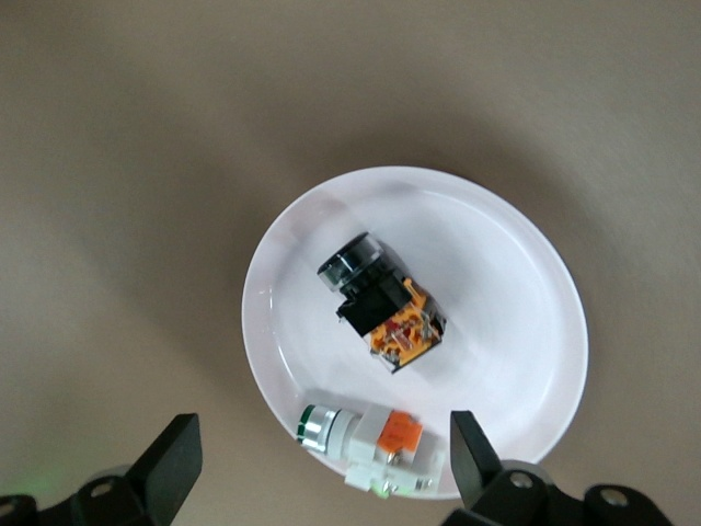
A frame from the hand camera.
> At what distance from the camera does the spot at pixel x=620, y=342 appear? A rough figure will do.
0.21m.
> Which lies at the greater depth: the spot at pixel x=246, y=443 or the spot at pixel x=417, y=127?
The spot at pixel x=246, y=443.
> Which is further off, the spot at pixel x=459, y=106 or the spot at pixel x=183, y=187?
The spot at pixel x=183, y=187.
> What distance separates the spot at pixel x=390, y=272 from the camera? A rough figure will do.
0.22m.
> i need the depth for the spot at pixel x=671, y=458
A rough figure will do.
0.21m.
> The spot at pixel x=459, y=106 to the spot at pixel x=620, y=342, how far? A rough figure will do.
0.14m.
